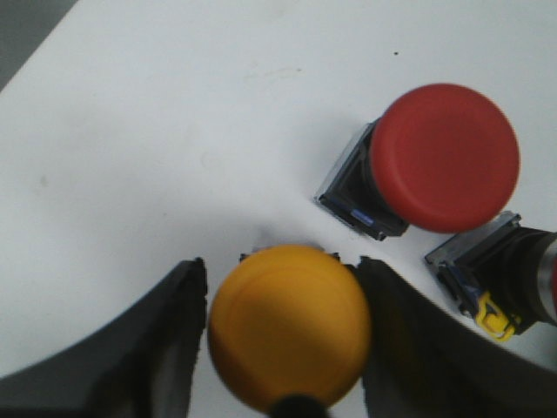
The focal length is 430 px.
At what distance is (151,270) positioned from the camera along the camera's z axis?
0.17m

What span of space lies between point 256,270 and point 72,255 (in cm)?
10.0

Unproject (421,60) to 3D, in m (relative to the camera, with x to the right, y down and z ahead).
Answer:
(0.064, -0.058, 0.192)

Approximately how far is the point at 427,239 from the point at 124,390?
0.483 ft

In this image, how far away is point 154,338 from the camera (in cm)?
8.0

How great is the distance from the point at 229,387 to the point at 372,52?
0.15 m

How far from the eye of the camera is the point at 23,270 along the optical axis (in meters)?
0.17

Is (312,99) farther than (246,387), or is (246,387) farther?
(312,99)

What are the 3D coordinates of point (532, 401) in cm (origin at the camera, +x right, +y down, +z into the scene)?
(3.6, 3.0, 6.1)

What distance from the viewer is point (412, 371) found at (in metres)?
0.08

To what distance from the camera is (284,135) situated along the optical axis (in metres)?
0.18

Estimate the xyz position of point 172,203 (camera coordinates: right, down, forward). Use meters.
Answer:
(-0.043, 0.006, 0.174)

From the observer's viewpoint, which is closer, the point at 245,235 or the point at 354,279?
the point at 354,279

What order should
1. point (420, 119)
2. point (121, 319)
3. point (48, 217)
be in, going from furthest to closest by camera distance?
point (48, 217), point (420, 119), point (121, 319)

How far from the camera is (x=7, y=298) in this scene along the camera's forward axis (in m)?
0.16

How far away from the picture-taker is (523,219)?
189mm

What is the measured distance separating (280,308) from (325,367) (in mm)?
16

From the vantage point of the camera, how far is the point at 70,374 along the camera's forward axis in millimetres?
67

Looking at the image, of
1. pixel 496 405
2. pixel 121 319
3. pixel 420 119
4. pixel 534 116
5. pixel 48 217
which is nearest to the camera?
pixel 496 405

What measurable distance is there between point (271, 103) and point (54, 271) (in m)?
0.11

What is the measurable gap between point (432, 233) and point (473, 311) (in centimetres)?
3.8

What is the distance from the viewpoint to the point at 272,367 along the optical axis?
0.10m
